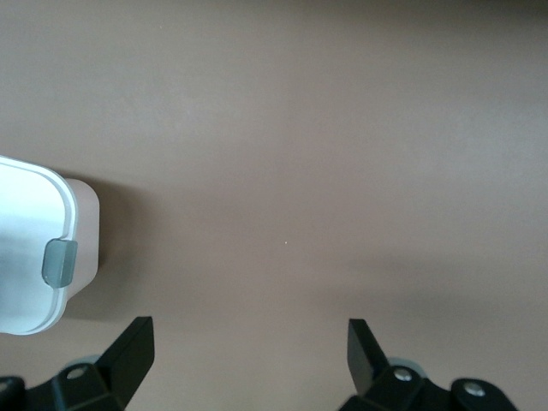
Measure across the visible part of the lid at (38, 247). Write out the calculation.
Actual size ≈ 23.1 cm
Opposite edges: (38, 166), (38, 331)
Size in the image = 331 - 166 = 165 px
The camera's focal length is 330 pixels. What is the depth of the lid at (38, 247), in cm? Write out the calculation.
Depth = focal length * actual size / size in the image = 330 * 23.1 / 165 = 46.2 cm
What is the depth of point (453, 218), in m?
0.58
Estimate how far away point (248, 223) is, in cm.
58.9
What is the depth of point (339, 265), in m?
0.59
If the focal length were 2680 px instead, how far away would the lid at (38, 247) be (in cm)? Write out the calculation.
Depth = focal length * actual size / size in the image = 2680 * 23.1 / 165 = 375.2 cm
